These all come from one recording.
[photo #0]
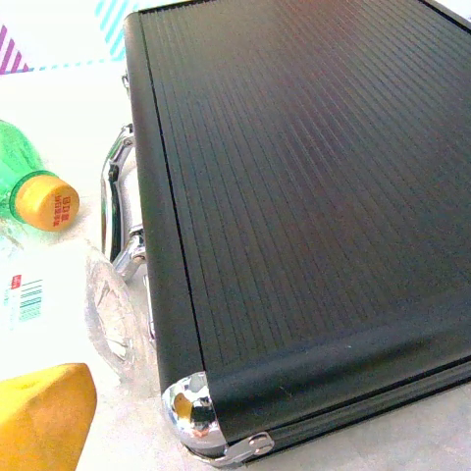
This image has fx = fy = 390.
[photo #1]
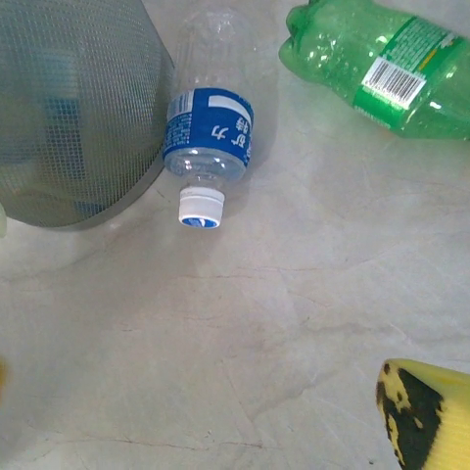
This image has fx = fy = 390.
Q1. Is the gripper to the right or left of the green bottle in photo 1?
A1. left

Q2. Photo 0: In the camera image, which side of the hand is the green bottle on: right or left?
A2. left

